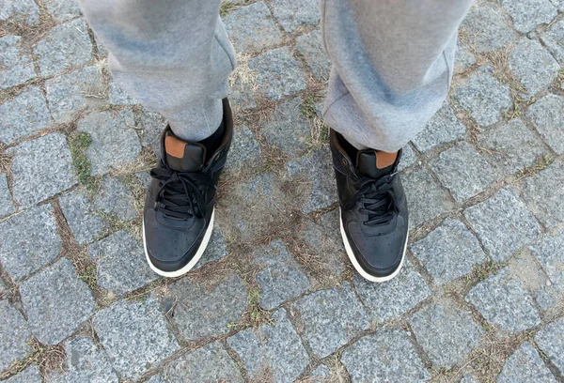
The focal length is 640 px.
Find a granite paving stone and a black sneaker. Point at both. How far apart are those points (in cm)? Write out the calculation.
Granite paving stone: pixel (135, 329), depth ≈ 90.3 cm
Black sneaker: pixel (182, 200), depth ≈ 91.4 cm
Difference across the image ≈ 19.5 cm
Depth difference = 91.4 − 90.3 = 1.1 cm
Straight-line distance = √(difference across the image² + depth difference²) = √(19.5² + 1.1²) = 19.5 cm
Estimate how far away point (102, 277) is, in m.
0.928
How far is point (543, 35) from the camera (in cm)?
112.6
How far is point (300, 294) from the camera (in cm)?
93.2
